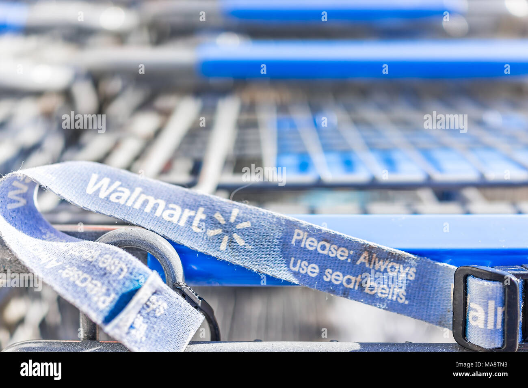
1. How far off is the black plastic buckle seen at (200, 307) from whoever took this picture? Round it.
approximately 20 centimetres
